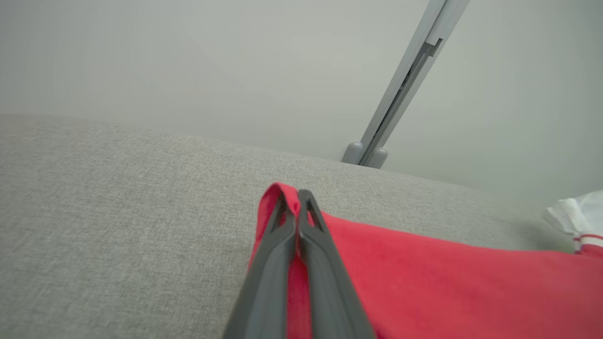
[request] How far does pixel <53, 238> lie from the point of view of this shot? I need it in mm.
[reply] 121 millimetres.
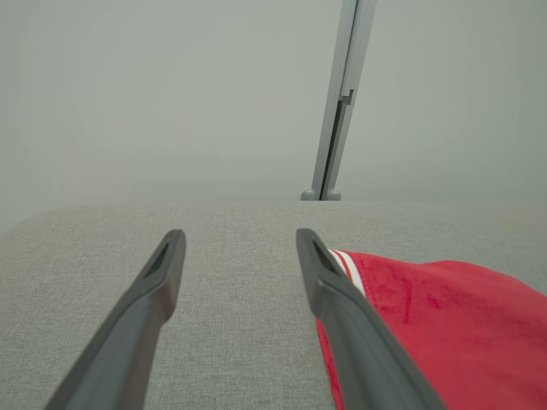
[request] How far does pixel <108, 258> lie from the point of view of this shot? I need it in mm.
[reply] 294 millimetres.
